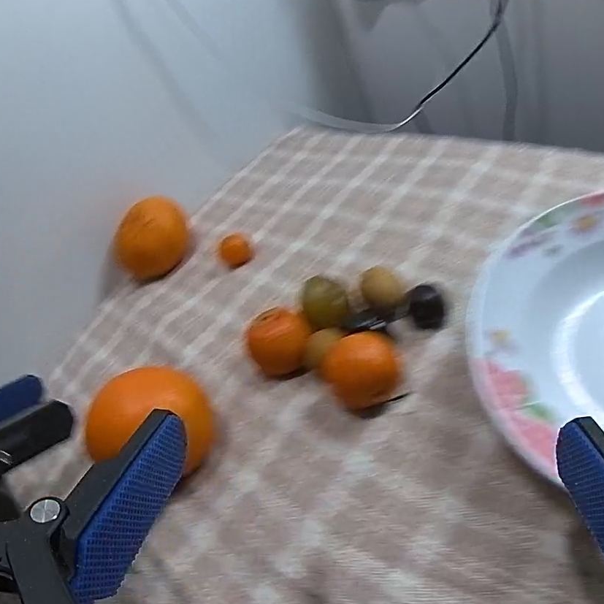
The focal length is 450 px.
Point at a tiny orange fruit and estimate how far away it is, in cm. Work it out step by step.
Location: (277, 334)
Edges: (266, 375), (285, 309)
Size in pixels = √((285 − 266)² + (375 − 309)²) = 69 px
True size ≈ 3.9 cm
Depth = focal length × true size ÷ size in pixels = 450 × 3.9 ÷ 69 = 25.4 cm
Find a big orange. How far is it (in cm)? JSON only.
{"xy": [151, 242], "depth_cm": 35.0}
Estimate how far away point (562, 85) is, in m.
0.425
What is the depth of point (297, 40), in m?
0.489
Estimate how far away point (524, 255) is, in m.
0.223
